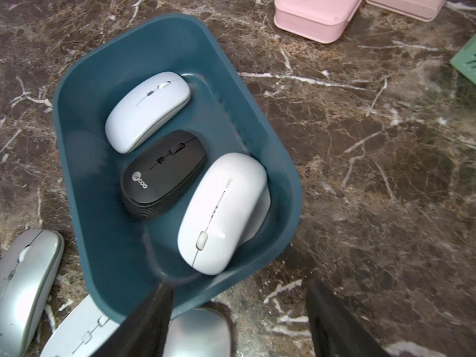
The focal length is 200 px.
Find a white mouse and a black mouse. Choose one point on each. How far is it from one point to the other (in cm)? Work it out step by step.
White mouse: at (160, 95), depth ~ 22.7 cm
Black mouse: at (162, 172), depth ~ 19.4 cm
Difference in the image plane ~ 8.4 cm
Depth difference = 22.7 - 19.4 = 3.3 cm
Straight-line distance = sqrt(difference in the image plane**2 + depth difference**2) = sqrt(8.4**2 + 3.3**2) = 9.0 cm
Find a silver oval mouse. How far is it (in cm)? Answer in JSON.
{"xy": [21, 280], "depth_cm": 19.0}
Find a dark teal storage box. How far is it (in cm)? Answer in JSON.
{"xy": [172, 42], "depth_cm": 22.6}
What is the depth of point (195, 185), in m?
0.216
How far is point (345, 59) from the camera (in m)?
0.239
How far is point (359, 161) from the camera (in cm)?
20.2
